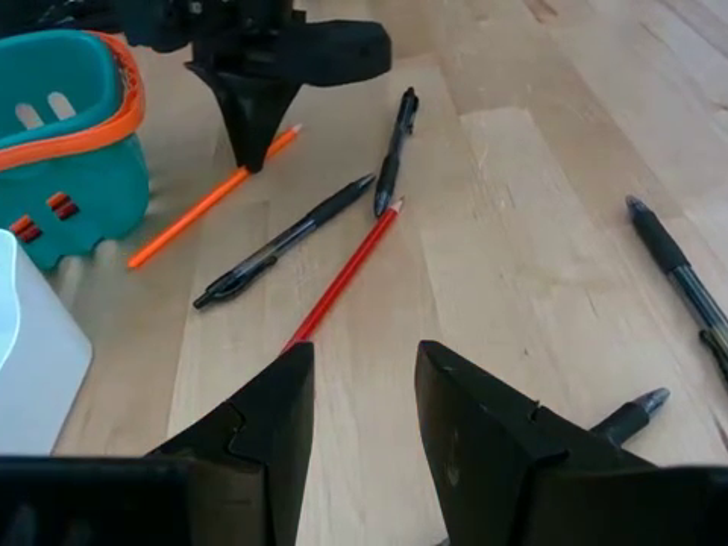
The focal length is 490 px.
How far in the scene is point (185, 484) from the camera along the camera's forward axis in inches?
1.31

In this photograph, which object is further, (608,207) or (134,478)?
(608,207)

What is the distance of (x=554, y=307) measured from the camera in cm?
25.6

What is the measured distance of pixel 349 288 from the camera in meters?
0.28

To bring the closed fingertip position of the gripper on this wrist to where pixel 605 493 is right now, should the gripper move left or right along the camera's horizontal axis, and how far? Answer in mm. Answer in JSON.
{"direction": "right", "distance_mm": 22}

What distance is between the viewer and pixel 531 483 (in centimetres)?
6.1

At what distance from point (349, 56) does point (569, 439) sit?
0.818ft

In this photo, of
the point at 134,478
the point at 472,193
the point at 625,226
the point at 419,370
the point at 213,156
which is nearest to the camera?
the point at 134,478

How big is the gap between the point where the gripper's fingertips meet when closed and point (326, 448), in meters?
0.13

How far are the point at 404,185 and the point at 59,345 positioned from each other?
22.4 centimetres

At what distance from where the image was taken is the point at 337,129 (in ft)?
1.25

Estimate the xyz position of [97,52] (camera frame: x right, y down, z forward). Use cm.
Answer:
(-16.9, -14.0, 29.7)

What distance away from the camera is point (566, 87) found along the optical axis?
0.38 metres

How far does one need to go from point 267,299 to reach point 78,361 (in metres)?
0.11

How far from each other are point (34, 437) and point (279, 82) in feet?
0.74

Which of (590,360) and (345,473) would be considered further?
(590,360)

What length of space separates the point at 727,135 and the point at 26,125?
508 millimetres

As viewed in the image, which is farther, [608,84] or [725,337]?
[608,84]

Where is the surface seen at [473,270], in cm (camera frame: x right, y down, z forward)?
(6.0, -0.1, 27.7)

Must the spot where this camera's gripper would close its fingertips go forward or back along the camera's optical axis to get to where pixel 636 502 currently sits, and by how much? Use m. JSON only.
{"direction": "back", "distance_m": 0.065}

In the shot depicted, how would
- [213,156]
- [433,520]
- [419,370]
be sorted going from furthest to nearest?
[213,156]
[433,520]
[419,370]

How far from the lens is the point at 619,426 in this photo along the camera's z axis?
0.21 m

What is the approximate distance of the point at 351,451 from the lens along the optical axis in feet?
0.72

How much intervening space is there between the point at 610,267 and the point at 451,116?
168 mm

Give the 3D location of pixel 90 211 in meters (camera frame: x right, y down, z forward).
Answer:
(-0.181, -0.041, 0.311)

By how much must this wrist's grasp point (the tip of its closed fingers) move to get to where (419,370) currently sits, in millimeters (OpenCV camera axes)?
(11, 0, -6)

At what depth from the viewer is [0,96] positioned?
0.36m
